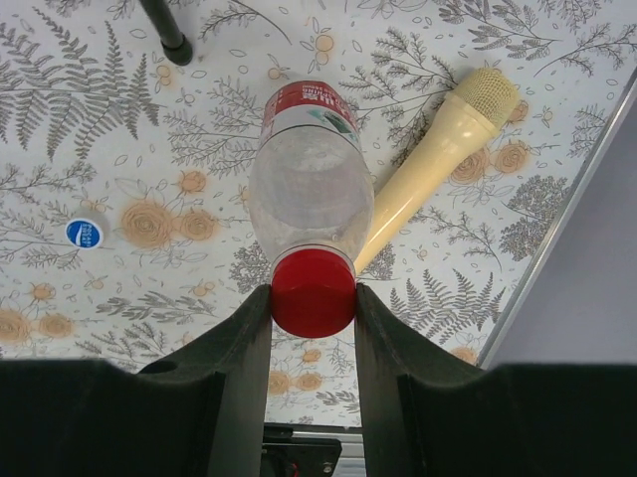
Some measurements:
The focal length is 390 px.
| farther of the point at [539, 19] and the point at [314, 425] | the point at [314, 425] |
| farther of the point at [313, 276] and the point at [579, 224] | the point at [579, 224] |
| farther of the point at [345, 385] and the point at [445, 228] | the point at [345, 385] |
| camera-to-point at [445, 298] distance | 41cm |
